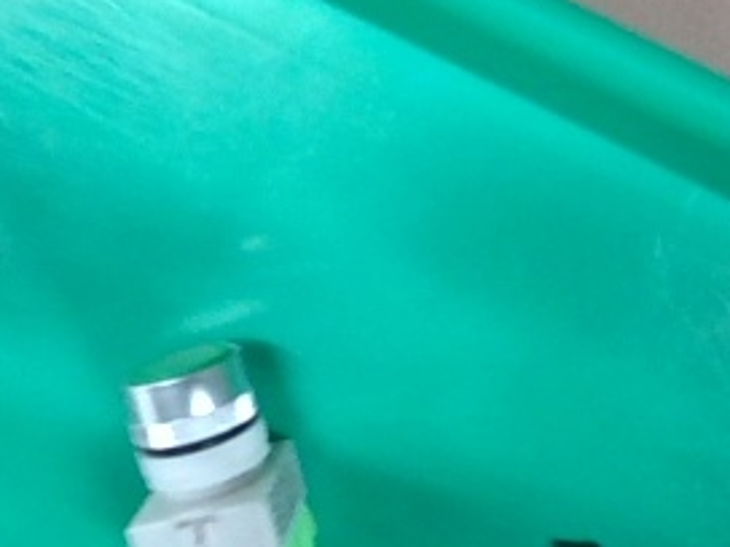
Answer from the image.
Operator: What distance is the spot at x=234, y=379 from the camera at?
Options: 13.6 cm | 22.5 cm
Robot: 22.5 cm
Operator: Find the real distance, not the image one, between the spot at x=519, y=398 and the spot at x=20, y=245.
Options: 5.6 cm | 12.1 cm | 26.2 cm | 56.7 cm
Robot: 12.1 cm
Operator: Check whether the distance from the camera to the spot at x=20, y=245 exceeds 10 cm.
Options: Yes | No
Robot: Yes
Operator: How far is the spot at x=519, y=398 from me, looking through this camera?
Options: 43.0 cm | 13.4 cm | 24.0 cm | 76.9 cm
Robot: 24.0 cm
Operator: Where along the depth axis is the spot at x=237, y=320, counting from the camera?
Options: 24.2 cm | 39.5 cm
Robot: 24.2 cm
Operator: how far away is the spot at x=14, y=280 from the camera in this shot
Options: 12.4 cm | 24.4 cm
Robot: 24.4 cm
